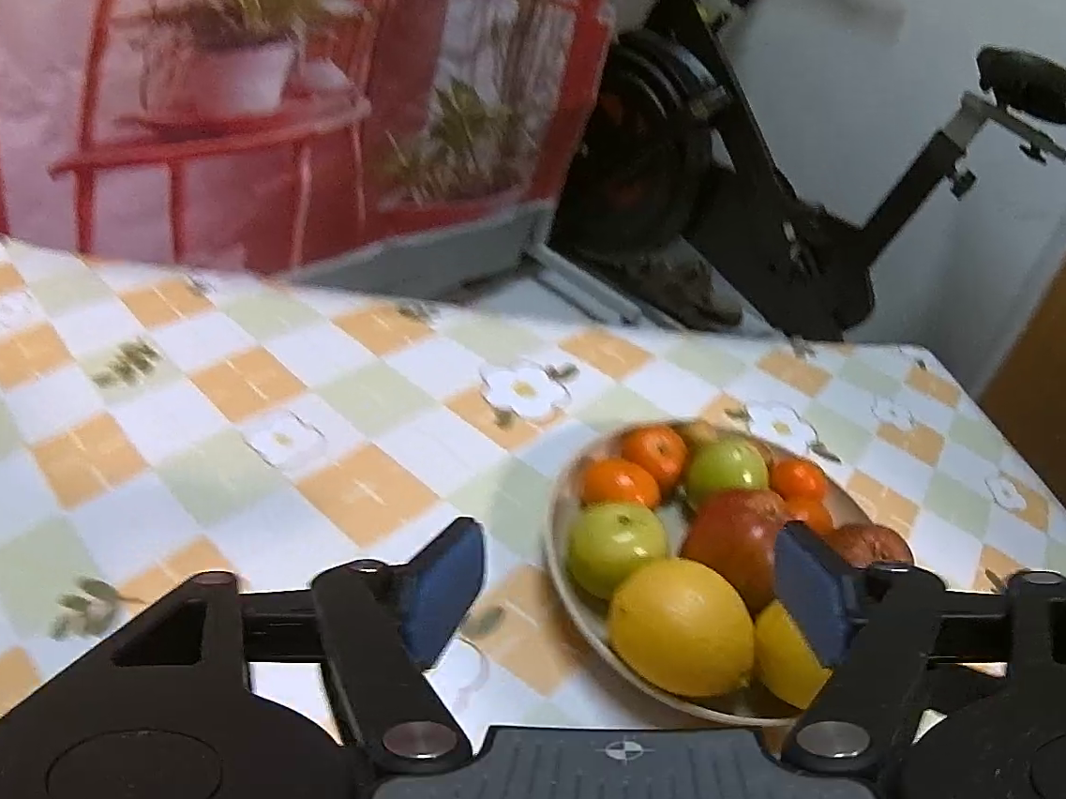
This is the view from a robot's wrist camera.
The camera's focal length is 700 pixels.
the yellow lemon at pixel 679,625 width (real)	2 inches
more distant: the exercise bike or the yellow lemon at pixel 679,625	the exercise bike
